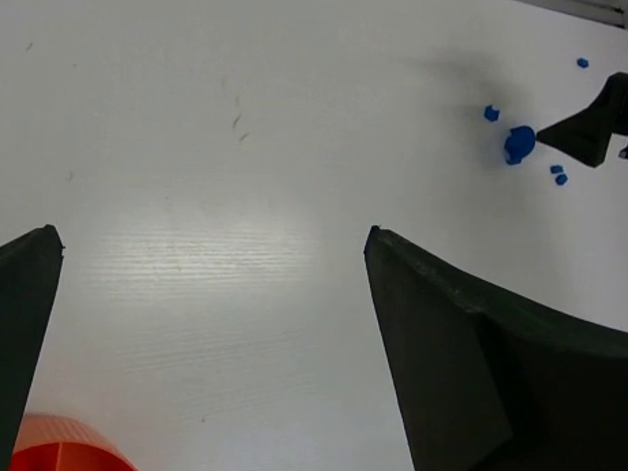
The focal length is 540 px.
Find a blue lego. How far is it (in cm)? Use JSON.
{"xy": [519, 146], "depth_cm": 69.4}
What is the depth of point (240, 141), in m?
0.524
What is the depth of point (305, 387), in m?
0.510
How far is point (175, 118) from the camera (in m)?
0.497
